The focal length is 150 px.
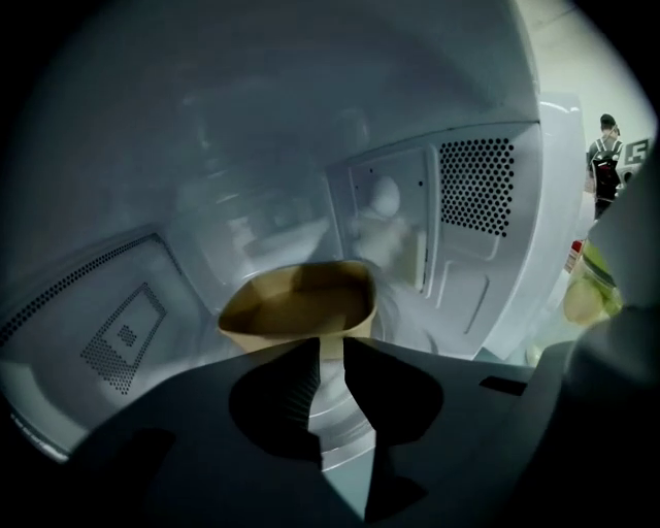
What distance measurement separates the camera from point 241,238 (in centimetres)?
25.3

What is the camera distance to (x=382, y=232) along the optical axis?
0.587ft

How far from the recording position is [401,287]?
0.18m

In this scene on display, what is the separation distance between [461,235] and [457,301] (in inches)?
2.30

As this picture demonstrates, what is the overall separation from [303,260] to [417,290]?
21.3cm

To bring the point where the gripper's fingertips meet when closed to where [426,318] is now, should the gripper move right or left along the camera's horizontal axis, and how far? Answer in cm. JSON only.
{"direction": "right", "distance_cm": 9.4}

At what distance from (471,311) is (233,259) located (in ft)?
1.11

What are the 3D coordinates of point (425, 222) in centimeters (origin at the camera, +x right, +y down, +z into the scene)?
(7.9, -3.4, 11.7)

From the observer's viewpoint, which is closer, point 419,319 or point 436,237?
point 436,237

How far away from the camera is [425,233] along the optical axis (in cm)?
12.1

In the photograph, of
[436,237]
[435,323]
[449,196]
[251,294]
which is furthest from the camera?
[251,294]

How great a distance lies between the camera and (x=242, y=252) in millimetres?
262

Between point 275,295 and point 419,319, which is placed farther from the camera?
point 275,295

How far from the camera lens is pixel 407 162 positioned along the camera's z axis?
108mm

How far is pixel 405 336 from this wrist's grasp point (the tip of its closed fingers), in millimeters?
88

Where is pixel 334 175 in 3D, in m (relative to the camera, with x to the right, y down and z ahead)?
(0.006, -0.136, 0.226)

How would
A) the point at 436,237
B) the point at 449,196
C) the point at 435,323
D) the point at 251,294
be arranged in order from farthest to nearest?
the point at 251,294 → the point at 435,323 → the point at 436,237 → the point at 449,196

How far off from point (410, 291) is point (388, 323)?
0.04m

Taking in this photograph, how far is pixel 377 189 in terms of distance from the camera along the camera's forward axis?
0.509 feet

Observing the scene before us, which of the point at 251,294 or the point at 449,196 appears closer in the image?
the point at 449,196

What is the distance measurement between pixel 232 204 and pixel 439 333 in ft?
1.10

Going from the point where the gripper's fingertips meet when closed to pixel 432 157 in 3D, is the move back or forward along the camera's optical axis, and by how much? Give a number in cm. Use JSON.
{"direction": "back", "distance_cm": 2.3}

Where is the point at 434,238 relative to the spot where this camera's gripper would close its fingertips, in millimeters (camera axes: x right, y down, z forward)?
(78, -73, 5)

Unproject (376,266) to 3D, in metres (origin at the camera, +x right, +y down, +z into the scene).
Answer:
(0.065, 0.006, 0.217)

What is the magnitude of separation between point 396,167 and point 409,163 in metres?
0.02

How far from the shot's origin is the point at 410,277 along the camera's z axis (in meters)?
0.16

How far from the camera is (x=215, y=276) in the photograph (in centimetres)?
24.7
